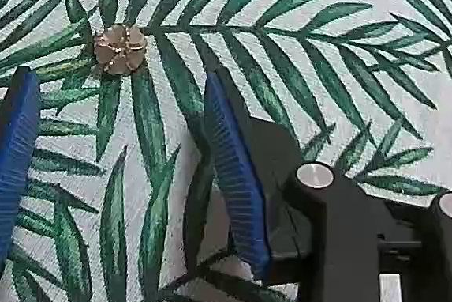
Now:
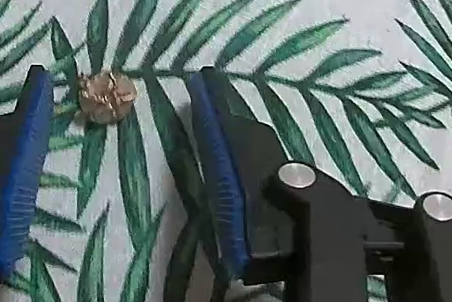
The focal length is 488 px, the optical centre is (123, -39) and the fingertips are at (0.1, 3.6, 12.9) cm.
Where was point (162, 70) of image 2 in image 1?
[170, 27]
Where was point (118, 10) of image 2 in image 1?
out of view
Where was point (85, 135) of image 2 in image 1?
[101, 86]
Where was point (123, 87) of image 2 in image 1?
[134, 39]
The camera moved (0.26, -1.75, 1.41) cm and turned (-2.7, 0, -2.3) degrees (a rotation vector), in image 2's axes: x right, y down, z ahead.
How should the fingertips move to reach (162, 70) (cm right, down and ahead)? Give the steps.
Same point in image 1: (170, 27)
Lens distortion: small
With the camera's turn undone = (170, 27) rotated by (2.7, 0, 2.3) degrees = (168, 6)
Parallax in y = 6 - 70 = -64 px
Pixels from centre = 6 - (-39) = 45 px
Depth = (focal length * move down - pixels from centre * move ahead) / parallax = (488 * (-1.75) - 45 * 1.41) / (-64) = (-854 - 63.45) / (-64) = -917.45 / (-64) = 14.3 cm
Right of the camera = (x - centre x) * depth / focal length = (162 - 123) * 14.3 / 488 = 1.1 cm
Down from the camera = (y - centre y) * depth / focal length = (70 - (-39)) * 14.3 / 488 = 3.2 cm
Offset = (right, down, depth) - fingertips = (1.1, 3.2, 14.3) - (0.1, 3.6, 12.9) = (1.0, -0.4, 1.4) cm
If I closed now, would that point be between the fingertips? maybe
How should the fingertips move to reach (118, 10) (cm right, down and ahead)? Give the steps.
Same point in image 1: out of view, so can't triangulate
Depth ~ 15.2 cm
Right of the camera = (x - centre x) * depth / focal length = (118 - 123) * 15.2 / 488 = -0.2 cm
Down from the camera = (y - centre y) * depth / focal length = (10 - (-39)) * 15.2 / 488 = 1.5 cm
Offset = (right, down, depth) - fingertips = (-0.2, 1.5, 15.2) - (0.1, 3.6, 12.9) = (-0.3, -2.1, 2.3) cm
If I closed now, would that point be between the fingertips? no
